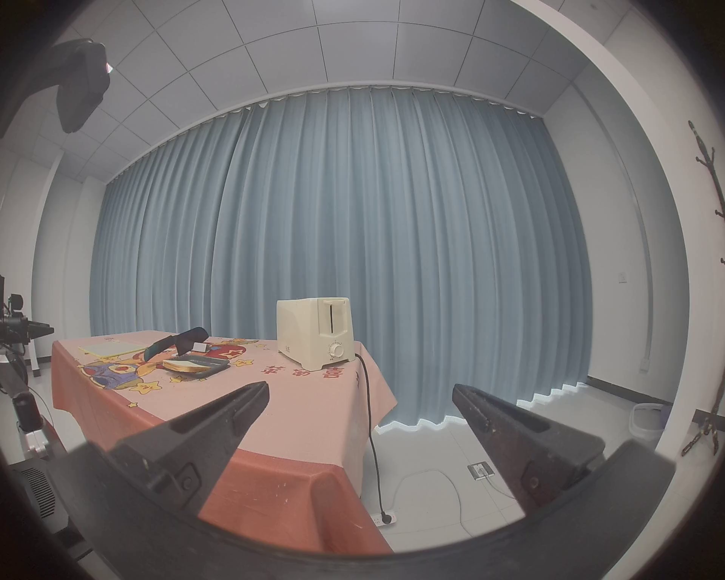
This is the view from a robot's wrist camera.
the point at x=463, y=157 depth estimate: 104.8 centimetres
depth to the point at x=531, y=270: 102.3 centimetres
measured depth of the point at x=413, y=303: 110.1 centimetres
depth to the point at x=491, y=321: 107.3 centimetres
